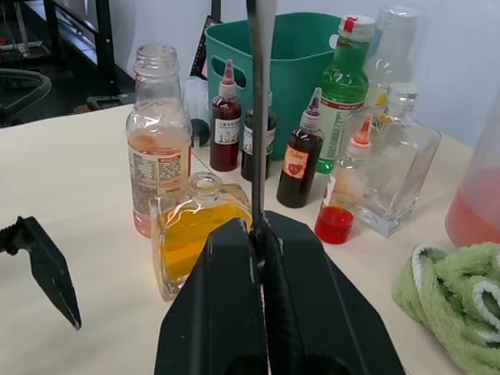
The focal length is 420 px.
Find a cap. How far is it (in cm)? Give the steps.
Position in the image: (357, 28)
Edge pixels: (338, 28), (374, 28)
Apparent span = 374 - 338 = 36 px
Real span ≈ 4.2 cm
Distance from the camera = focal length * real span / apparent span = 420 * 4.2 / 36 = 49.0 cm
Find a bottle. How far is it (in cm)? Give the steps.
Position in the image: (158, 125)
Edge pixels: (127, 140), (190, 140)
Apparent span = 190 - 127 = 63 px
Real span ≈ 6.0 cm
Distance from the camera = focal length * real span / apparent span = 420 * 6.0 / 63 = 40.0 cm
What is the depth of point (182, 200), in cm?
37.8
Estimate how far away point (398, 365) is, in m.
0.060
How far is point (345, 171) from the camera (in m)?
0.434
